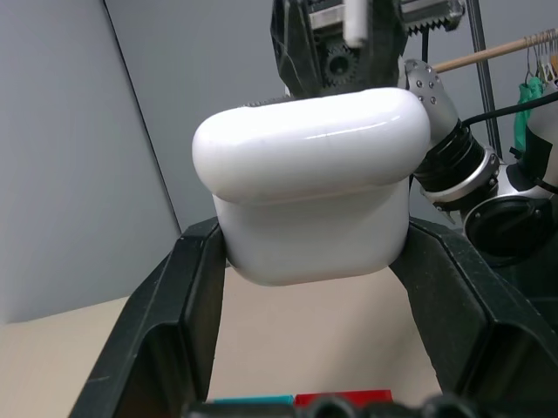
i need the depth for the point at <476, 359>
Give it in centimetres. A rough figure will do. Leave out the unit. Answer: 6
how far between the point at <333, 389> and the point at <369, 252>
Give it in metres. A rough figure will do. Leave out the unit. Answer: 0.25
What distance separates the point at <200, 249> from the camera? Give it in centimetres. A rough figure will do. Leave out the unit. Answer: 8
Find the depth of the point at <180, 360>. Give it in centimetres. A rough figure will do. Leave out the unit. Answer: 6
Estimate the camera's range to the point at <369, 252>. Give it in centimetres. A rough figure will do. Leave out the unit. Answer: 9
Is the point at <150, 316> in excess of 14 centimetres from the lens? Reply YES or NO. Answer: NO
